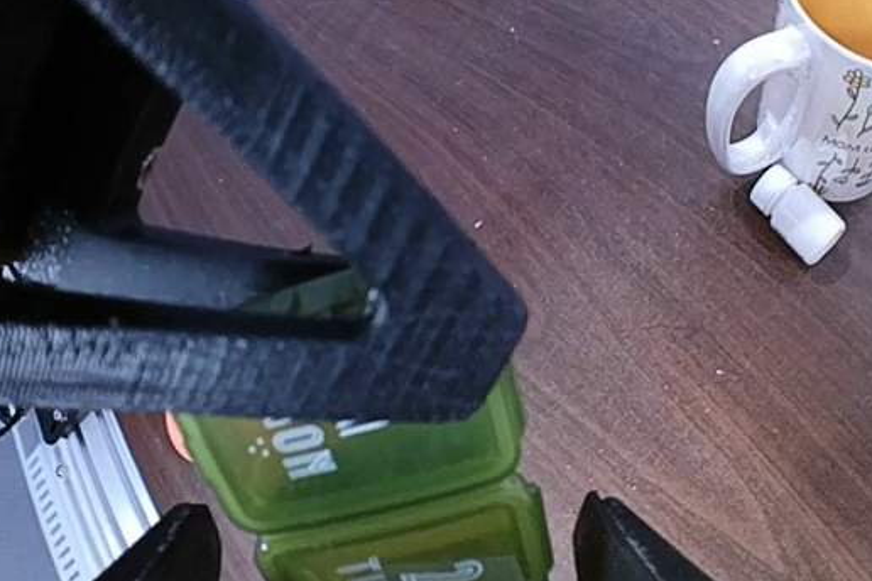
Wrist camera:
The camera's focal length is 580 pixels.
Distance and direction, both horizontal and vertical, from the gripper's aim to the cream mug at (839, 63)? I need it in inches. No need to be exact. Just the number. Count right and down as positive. (7, -3)
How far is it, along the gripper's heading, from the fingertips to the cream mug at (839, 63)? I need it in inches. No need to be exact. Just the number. 5
